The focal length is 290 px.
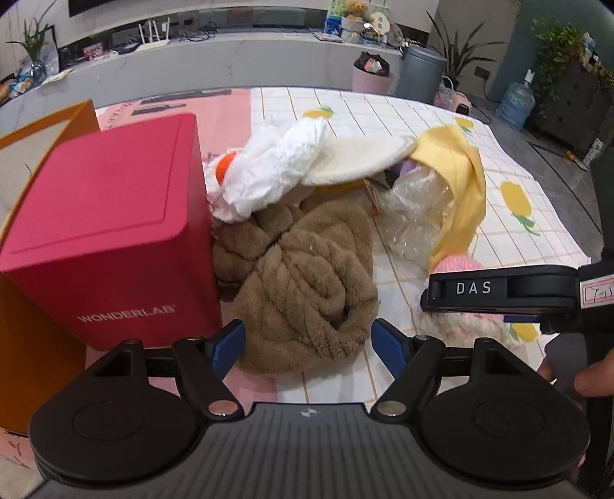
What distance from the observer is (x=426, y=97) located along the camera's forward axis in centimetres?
137.5

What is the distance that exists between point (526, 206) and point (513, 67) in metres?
2.388

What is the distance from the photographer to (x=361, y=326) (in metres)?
0.182

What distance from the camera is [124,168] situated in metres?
0.126

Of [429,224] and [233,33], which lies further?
[233,33]

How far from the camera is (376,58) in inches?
44.17

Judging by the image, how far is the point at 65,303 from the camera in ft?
0.387

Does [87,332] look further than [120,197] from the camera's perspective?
Yes

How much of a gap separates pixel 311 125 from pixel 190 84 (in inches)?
60.32

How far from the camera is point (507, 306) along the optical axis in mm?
124

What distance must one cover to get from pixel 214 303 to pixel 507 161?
576 mm

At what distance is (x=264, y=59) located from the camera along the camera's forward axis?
4.190 ft

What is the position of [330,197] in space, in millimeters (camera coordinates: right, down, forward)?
(18, -48, 231)

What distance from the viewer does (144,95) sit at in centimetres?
126.2

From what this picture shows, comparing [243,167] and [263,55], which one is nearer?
[243,167]

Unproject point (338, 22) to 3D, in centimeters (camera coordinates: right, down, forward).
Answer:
(18.0, -141.0, 129.6)

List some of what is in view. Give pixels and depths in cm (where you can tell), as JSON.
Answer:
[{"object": "orange box", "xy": [46, 127]}, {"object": "red box", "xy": [111, 230], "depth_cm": 10.3}, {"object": "white crumpled cloth", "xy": [276, 173], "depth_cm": 19.0}]

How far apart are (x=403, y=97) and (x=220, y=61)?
105.6 centimetres
